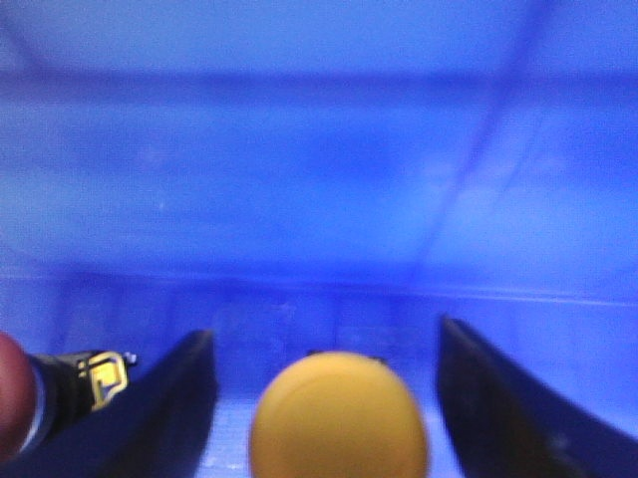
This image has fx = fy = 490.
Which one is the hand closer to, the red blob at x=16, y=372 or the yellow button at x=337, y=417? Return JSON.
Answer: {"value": "yellow button"}
